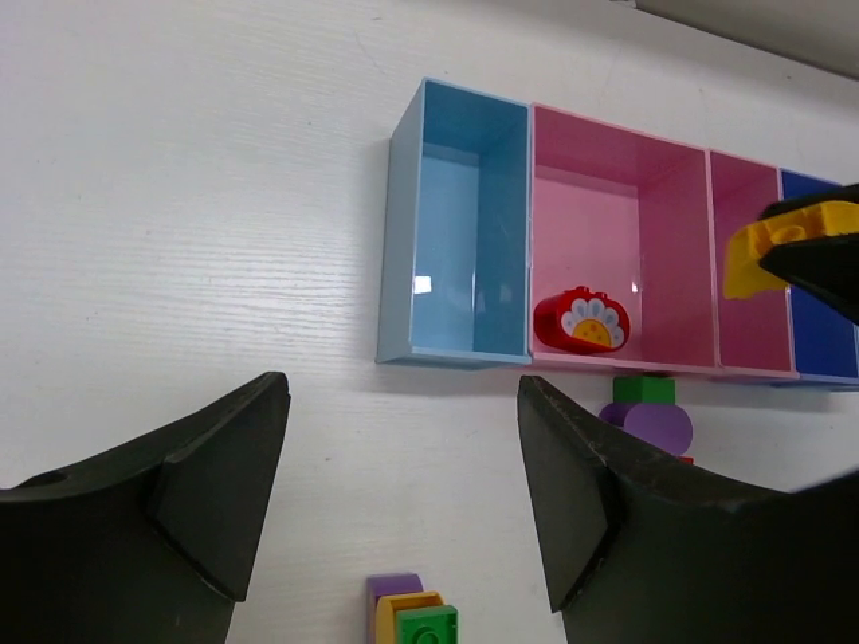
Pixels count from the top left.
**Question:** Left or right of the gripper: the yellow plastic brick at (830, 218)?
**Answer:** right

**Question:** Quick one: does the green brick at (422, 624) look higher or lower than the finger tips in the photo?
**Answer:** lower

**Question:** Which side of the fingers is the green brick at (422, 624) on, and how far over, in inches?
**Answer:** 0.3 to the right

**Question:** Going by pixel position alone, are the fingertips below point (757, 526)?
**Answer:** no

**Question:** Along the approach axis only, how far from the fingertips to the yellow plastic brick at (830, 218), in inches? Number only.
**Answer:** 4.2

